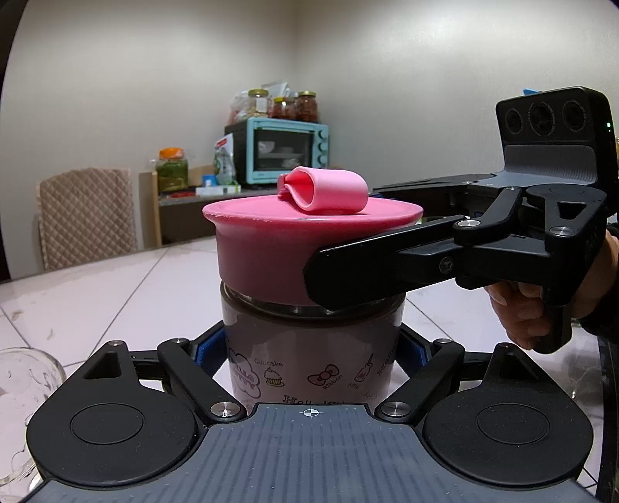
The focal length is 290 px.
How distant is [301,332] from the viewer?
0.09m

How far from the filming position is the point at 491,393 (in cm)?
6.0

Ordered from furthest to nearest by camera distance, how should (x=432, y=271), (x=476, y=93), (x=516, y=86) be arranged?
1. (x=476, y=93)
2. (x=516, y=86)
3. (x=432, y=271)

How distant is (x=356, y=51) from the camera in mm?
1131

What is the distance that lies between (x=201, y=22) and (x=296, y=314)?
63.83 inches

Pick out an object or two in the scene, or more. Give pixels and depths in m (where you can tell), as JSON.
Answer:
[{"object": "clear glass", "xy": [23, 378]}, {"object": "glass bottle", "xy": [309, 348]}, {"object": "quilted chair", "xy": [85, 221], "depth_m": 0.855}, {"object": "blue toaster oven", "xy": [287, 151], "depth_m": 1.279}, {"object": "white table", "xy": [116, 294], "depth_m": 0.330}]

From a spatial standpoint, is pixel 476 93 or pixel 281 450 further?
pixel 476 93

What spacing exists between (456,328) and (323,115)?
1.35m

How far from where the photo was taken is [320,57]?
1.29 meters

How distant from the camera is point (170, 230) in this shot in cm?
111.9

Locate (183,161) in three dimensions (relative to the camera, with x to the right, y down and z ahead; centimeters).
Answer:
(-53.8, -39.8, 108.8)

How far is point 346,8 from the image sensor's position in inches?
42.80

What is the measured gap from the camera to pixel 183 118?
114.2 centimetres

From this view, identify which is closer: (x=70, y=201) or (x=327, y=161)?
(x=70, y=201)

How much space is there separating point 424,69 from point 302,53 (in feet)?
2.60

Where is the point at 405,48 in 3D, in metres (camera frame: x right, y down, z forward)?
(0.396, -0.881, 0.950)

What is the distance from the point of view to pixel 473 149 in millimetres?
874

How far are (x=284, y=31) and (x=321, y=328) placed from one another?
1.83 m
